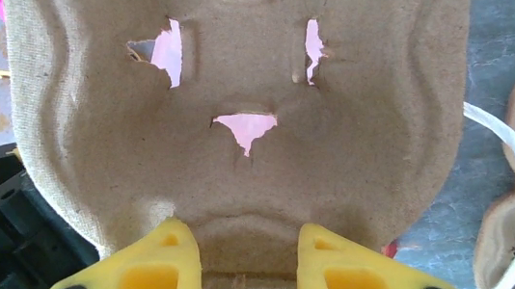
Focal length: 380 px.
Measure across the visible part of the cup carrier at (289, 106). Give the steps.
Actual span ≈ 10.3 cm
Edges: (12, 106), (462, 106)
Span in pixels = 462 - 12 = 450 px
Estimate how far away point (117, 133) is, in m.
0.10
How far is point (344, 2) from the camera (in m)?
0.11
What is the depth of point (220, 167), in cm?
10.8
